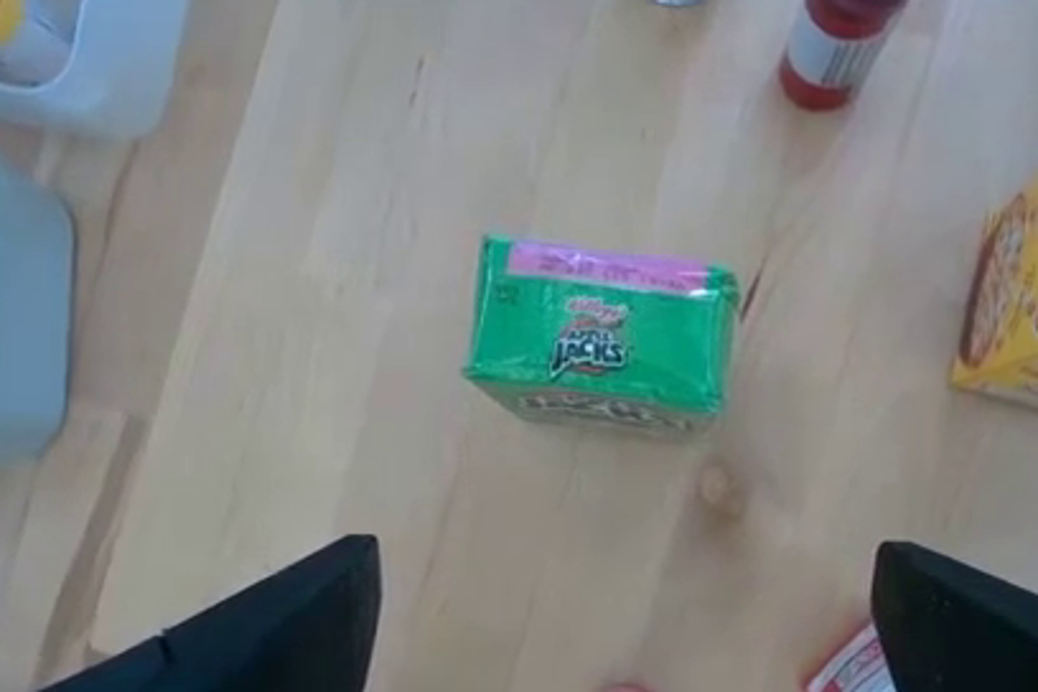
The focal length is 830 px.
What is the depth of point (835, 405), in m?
0.332
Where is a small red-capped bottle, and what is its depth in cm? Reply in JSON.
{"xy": [835, 69], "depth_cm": 30.5}
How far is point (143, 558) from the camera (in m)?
0.366
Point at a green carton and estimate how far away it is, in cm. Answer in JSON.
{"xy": [599, 324], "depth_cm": 21.9}
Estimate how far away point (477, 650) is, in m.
0.346
